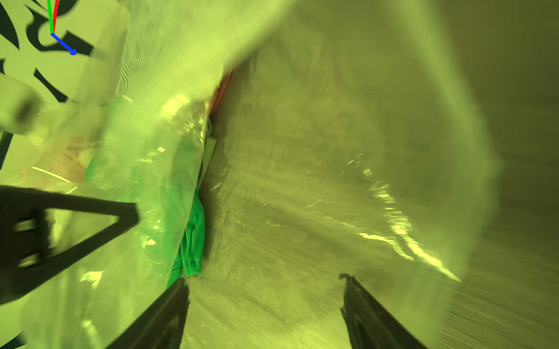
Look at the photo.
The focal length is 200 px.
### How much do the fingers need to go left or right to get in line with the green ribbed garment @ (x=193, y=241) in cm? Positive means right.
-10

